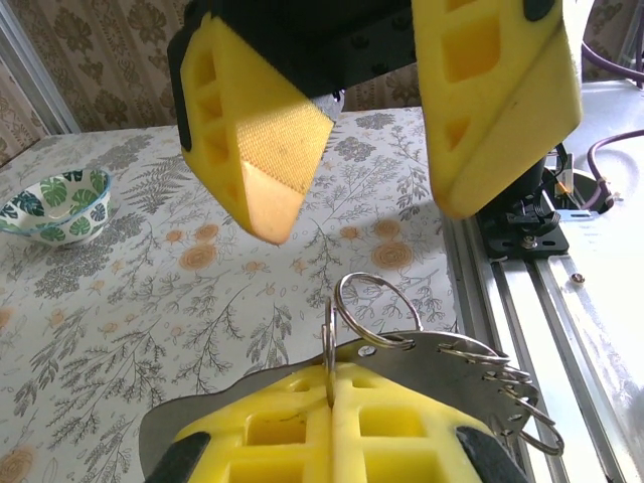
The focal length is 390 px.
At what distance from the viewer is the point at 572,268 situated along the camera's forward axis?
340mm

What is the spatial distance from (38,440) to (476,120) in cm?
35.7

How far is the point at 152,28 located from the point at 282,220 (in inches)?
27.24

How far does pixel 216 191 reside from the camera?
0.370 feet

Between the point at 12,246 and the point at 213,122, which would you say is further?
the point at 12,246

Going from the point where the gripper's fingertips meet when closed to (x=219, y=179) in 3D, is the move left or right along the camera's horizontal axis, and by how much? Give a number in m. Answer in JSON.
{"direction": "left", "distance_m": 0.032}

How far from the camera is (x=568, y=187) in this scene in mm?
422

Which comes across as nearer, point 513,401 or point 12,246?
point 513,401

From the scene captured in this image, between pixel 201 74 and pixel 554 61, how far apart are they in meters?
0.092

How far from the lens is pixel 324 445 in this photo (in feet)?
0.200

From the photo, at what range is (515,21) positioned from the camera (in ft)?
0.219

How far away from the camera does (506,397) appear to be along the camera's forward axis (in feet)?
0.363

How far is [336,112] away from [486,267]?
0.256 meters

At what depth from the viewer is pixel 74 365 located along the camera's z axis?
0.328 m

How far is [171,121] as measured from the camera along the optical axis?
0.761 meters

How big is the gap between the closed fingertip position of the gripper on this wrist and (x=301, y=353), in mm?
224

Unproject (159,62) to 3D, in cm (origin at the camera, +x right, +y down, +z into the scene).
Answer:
(-29.2, -31.6, 68.5)

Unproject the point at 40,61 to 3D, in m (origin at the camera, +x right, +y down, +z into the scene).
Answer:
(-0.521, -0.330, 0.710)

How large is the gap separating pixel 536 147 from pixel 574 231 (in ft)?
1.168

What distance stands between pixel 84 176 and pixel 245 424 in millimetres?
519

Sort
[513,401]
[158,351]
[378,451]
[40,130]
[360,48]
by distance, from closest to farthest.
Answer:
[378,451] < [513,401] < [360,48] < [158,351] < [40,130]

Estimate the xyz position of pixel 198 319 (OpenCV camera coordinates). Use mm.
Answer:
(-113, 69, 350)

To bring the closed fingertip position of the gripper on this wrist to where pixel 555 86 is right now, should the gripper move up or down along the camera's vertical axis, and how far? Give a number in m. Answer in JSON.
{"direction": "up", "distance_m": 0.062}

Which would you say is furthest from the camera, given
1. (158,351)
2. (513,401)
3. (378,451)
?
(158,351)

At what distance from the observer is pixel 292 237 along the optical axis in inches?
16.51

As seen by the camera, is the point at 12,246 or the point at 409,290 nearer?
the point at 409,290

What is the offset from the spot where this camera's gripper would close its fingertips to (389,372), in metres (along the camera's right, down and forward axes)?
(0.016, 0.002, 0.015)
